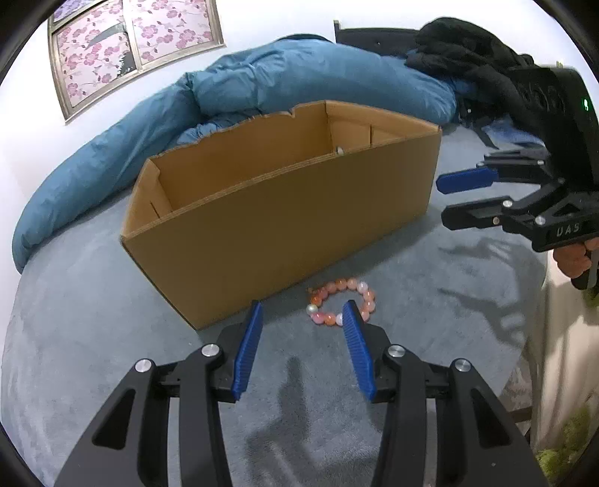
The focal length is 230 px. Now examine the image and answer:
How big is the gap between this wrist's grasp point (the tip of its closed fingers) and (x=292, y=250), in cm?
6.4

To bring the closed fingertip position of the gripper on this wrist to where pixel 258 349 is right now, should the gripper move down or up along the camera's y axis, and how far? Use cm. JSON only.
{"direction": "down", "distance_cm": 4.1}

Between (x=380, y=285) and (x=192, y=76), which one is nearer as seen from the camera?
(x=380, y=285)

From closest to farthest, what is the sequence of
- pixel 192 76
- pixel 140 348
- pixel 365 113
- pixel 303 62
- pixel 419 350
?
1. pixel 419 350
2. pixel 140 348
3. pixel 365 113
4. pixel 303 62
5. pixel 192 76

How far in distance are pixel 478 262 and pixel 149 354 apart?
0.347 metres

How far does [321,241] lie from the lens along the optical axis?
7.59 inches

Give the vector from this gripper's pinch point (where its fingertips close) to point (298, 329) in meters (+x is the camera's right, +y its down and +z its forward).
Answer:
(-0.001, 0.026, 0.049)

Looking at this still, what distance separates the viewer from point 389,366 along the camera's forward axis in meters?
0.071

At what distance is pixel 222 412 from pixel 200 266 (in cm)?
10.9

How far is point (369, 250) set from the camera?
0.754ft

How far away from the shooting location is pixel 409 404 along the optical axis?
0.051 metres

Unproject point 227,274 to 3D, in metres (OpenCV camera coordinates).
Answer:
(-0.054, 0.015, 0.165)

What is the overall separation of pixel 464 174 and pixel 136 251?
251 mm

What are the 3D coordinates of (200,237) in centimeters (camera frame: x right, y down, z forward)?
(-6.2, -1.0, 13.5)

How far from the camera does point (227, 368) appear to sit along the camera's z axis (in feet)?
0.234

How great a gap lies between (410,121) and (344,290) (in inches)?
7.93

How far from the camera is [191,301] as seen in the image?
0.164 metres

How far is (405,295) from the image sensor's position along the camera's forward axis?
0.612ft

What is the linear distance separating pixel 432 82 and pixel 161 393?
0.903 meters

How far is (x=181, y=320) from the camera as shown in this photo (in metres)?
0.196

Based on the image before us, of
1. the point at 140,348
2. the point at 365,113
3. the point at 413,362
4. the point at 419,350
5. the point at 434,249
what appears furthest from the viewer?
the point at 365,113

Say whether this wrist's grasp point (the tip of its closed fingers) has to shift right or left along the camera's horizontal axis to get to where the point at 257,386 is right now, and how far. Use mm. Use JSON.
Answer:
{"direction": "left", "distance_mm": 31}

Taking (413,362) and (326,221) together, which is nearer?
(413,362)

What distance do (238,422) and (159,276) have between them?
0.117 m

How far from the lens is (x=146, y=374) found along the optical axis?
0.192 feet

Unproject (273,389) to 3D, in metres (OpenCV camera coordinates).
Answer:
(-0.019, 0.098, 0.146)

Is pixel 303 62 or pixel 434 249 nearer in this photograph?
pixel 434 249
